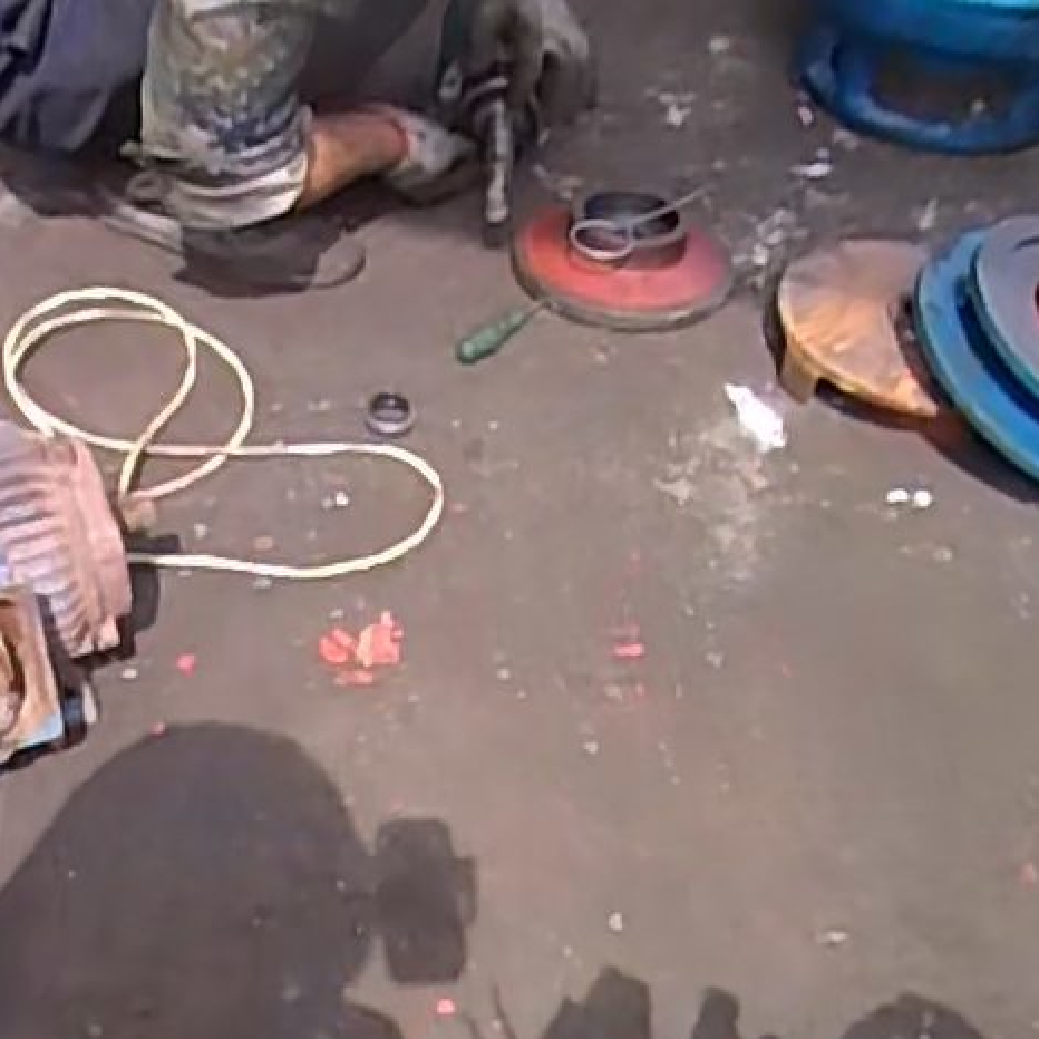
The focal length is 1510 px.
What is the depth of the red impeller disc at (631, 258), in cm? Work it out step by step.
Opposite edges: (510, 261), (730, 261)
Actual size ~ 20.1 cm
Apparent size = 730 - 510 = 220 px
Distance from the camera = focal length * actual size / apparent size = 1510 * 20.1 / 220 = 138.0 cm
